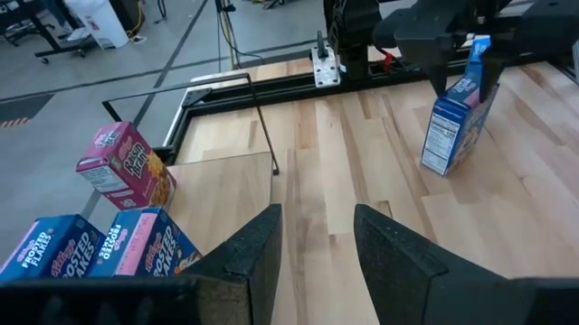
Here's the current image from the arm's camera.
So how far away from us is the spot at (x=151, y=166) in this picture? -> That's 384mm.
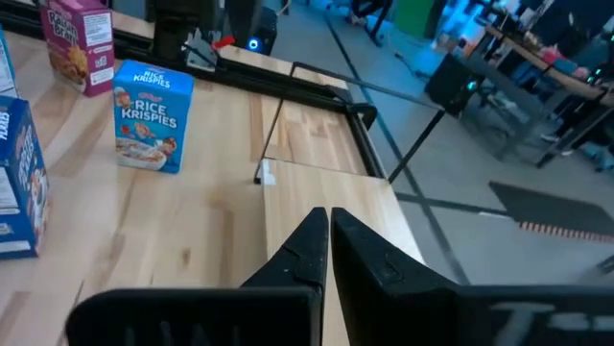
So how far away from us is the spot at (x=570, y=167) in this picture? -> That's 3402mm.
